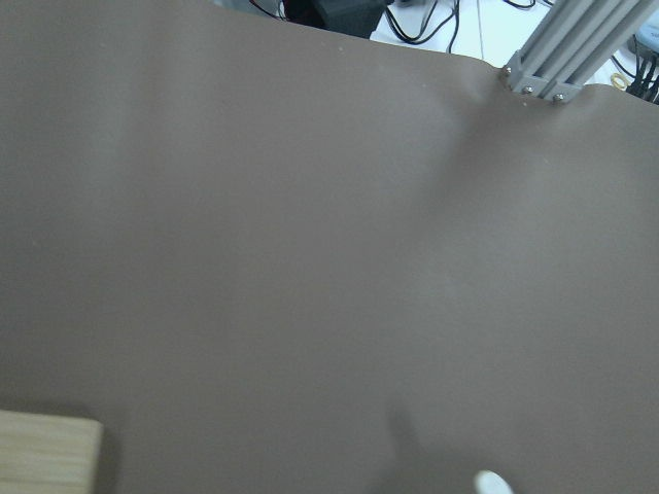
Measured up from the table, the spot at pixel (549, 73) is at 1.3 in.
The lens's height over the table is 12.9 in.
